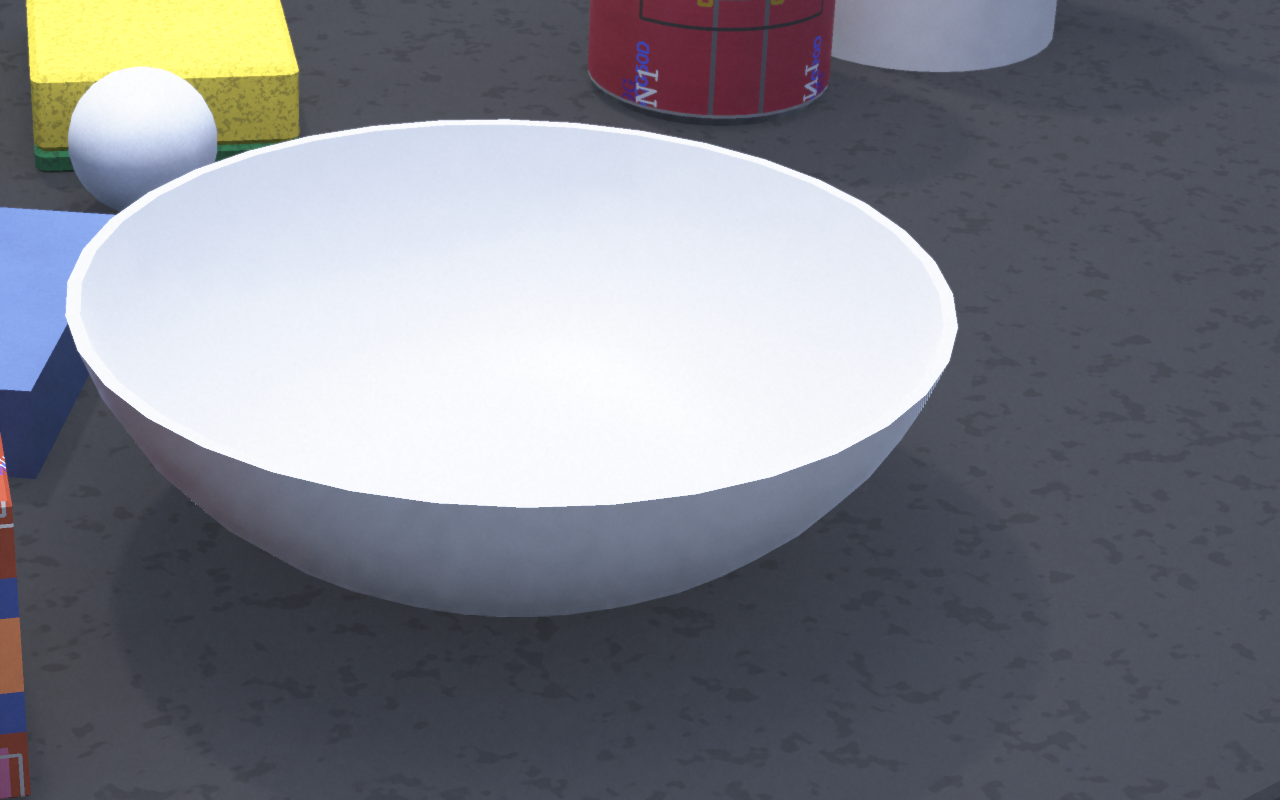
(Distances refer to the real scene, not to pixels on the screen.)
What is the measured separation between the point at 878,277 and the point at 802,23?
0.207 m

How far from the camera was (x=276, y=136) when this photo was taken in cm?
82.8

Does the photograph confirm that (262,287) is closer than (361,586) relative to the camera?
No

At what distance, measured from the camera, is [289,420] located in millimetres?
679

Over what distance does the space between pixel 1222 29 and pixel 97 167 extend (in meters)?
0.389

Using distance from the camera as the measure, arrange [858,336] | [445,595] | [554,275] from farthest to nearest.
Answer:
[554,275], [858,336], [445,595]

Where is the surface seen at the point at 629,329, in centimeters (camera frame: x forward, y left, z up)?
(71.1, 0.3, 1.7)

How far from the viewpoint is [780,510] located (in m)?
0.581

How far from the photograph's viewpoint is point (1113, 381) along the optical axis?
735mm

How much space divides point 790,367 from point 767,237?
0.118ft

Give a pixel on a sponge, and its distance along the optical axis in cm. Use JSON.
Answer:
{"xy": [177, 42], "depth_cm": 83.4}

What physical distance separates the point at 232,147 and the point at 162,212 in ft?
0.514

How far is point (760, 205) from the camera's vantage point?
0.705 meters

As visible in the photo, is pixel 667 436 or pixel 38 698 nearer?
pixel 38 698

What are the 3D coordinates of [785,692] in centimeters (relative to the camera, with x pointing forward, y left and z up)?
(60.3, -3.0, -6.0)

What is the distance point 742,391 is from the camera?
0.691 meters

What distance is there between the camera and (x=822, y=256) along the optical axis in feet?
2.269

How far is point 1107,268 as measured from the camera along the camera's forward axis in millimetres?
795
